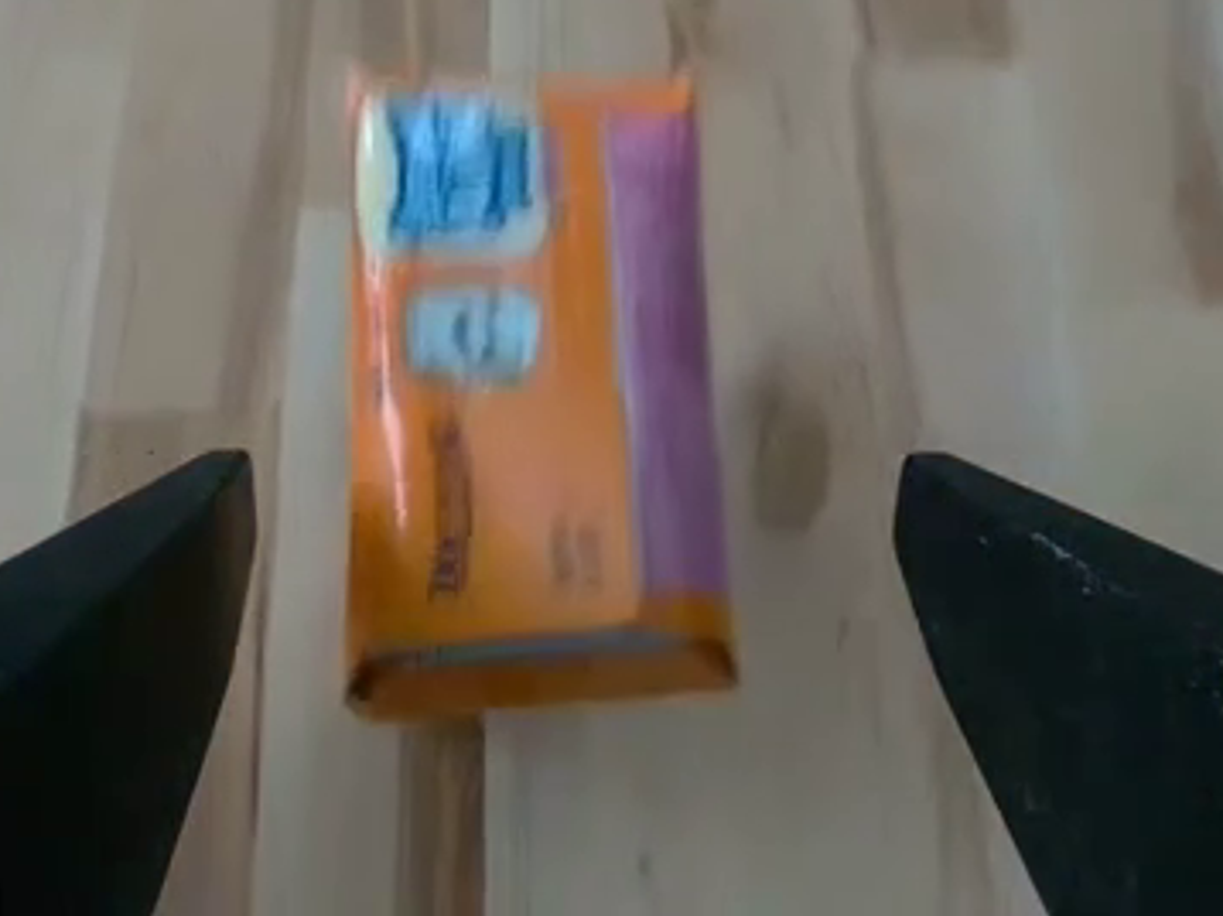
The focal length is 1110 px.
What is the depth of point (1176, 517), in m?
0.24
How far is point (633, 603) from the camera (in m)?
0.11
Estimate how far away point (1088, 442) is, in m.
0.24
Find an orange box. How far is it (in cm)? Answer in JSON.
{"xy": [538, 497], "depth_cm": 10.9}
